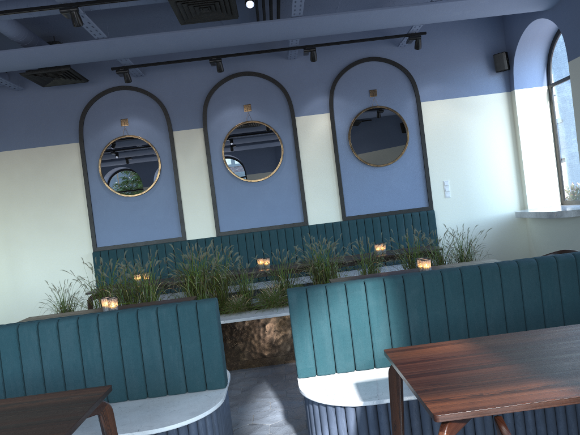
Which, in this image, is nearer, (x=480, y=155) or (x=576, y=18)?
(x=576, y=18)

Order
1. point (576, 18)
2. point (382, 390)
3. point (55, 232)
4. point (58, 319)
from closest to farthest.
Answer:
point (382, 390), point (58, 319), point (576, 18), point (55, 232)

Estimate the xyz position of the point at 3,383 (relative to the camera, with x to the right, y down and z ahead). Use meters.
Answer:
(-1.58, 0.92, 2.77)

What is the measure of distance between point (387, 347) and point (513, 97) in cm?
553

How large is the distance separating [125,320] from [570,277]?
8.22 feet

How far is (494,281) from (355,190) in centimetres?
432

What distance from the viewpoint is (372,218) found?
277 inches

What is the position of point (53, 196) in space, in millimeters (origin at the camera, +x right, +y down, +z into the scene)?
(-3282, -295, 6971)

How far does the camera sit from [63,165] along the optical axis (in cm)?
697

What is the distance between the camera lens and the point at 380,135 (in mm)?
7070

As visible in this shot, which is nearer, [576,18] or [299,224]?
[576,18]

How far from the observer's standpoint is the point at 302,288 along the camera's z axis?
284 centimetres

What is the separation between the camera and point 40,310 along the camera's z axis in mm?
6985

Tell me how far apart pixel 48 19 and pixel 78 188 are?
2233mm

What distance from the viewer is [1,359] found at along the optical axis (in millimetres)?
2764

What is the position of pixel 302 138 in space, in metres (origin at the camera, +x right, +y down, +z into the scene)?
(0.18, -1.11, 7.05)

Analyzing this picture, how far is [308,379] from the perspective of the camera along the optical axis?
2.78m

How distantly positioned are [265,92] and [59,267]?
376 cm

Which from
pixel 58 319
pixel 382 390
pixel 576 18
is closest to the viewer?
pixel 382 390

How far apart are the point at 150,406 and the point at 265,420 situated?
101 centimetres

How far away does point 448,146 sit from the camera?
711 centimetres

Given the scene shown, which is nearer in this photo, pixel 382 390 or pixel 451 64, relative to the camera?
pixel 382 390

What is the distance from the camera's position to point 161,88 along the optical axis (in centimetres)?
699
